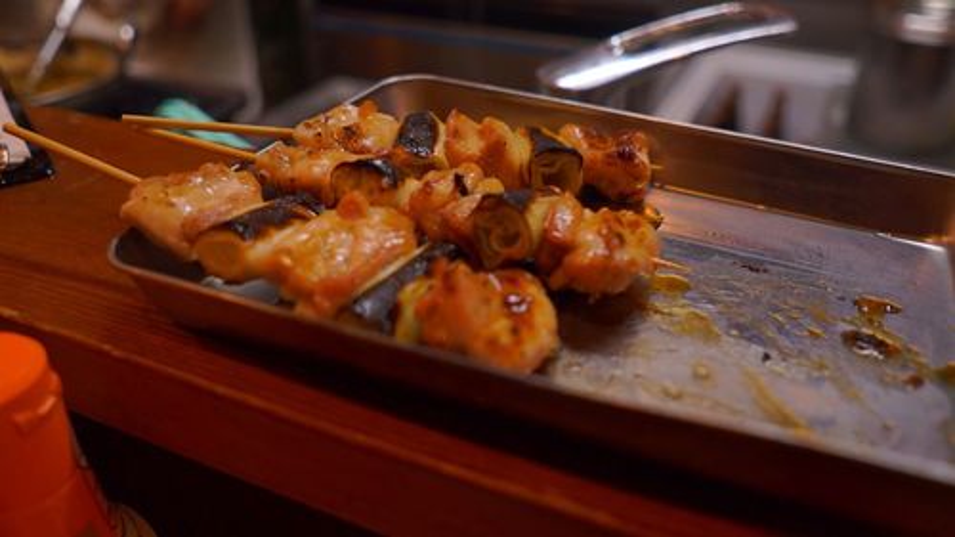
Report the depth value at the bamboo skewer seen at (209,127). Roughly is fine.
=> ~363 millimetres
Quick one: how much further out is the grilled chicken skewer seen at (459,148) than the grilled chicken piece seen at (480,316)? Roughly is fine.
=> ~67 millimetres
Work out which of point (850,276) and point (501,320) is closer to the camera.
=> point (501,320)
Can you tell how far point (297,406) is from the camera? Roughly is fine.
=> ~297 millimetres
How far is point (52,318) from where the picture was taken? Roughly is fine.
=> ~322 millimetres
